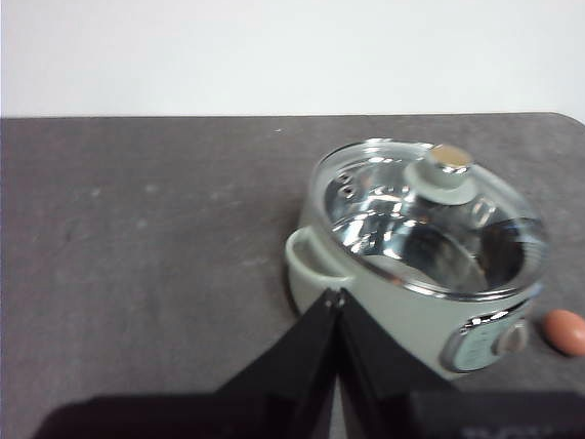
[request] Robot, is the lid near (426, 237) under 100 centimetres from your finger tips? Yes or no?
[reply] Yes.
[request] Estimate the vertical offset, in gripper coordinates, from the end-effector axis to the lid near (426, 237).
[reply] Down 14.9 centimetres.
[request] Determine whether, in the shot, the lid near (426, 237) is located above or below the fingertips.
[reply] Above.
